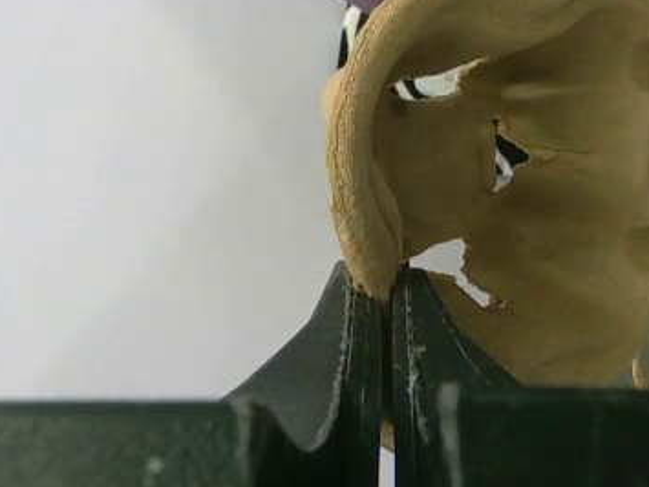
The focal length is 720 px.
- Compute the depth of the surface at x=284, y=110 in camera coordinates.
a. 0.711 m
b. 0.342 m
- a
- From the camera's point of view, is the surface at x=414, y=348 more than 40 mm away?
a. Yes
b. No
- a
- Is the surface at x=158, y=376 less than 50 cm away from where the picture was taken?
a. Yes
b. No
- b
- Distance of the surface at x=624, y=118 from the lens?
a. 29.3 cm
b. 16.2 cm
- b
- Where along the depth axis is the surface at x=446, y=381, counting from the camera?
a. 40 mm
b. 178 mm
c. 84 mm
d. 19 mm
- c
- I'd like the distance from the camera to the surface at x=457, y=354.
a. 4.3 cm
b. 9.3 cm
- b
